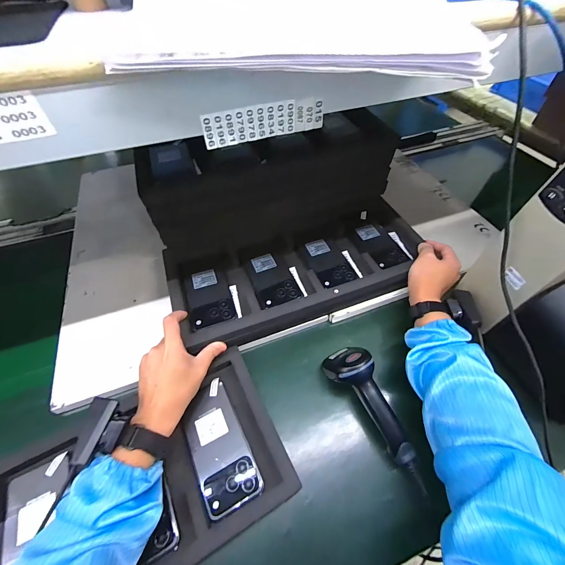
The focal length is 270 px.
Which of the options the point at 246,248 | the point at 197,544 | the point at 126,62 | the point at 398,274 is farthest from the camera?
the point at 246,248

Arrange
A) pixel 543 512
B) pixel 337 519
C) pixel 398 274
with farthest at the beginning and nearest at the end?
pixel 398 274 > pixel 337 519 > pixel 543 512

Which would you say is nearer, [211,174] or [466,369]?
[466,369]

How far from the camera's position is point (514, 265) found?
1.280 feet

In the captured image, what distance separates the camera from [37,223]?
2.297 feet

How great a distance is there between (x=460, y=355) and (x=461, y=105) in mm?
1199

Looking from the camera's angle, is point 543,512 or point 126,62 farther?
point 543,512

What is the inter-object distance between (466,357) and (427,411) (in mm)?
88

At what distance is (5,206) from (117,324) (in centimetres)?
184.7

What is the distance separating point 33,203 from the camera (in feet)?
5.751

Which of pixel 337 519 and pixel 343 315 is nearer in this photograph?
pixel 337 519

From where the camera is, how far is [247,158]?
1.711 feet

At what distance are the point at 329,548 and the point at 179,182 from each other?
22.78 inches

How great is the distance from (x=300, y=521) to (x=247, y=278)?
1.183 feet

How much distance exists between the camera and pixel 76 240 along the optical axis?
25.36 inches

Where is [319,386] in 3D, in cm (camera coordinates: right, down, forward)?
(6.3, 17.7, 46.6)

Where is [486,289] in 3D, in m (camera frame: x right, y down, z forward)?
(0.338, 0.012, 0.452)

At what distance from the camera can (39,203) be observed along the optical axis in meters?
1.783

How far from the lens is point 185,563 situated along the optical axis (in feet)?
1.021

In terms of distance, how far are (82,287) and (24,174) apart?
5.659 ft

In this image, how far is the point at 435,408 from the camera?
35.1 cm

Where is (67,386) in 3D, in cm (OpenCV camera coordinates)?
(-34.3, 16.6, 43.7)

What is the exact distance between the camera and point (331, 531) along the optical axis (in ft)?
1.147
